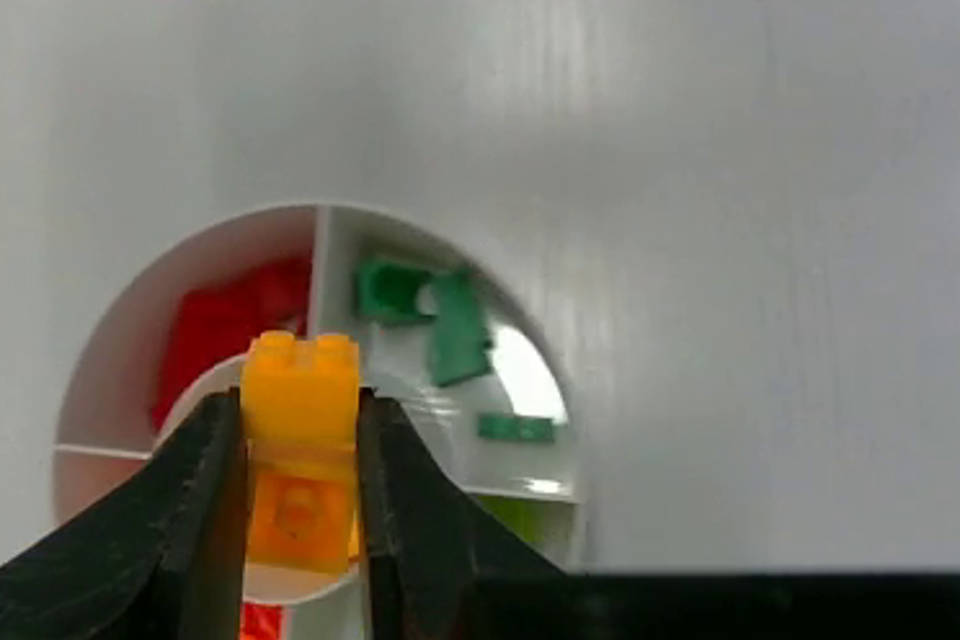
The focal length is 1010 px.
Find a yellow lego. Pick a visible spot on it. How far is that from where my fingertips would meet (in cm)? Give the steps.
Where the fingertips would meet: at (301, 421), depth: about 14.9 cm
Yellow lego: at (300, 385), depth: about 14.0 cm
Forward = object depth - fingertip depth = 14.0 - 14.9 = -0.9 cm
Right of the fingertips: about 0.0 cm
Down from the fingertips: about -0.6 cm
Distance = sqrt(forward^2 + right^2 + down^2) = sqrt((-0.9)^2 + 0.0^2 + (-0.6)^2) = 1.1 cm
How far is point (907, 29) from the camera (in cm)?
33.7
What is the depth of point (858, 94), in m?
0.338
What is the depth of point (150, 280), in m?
0.292
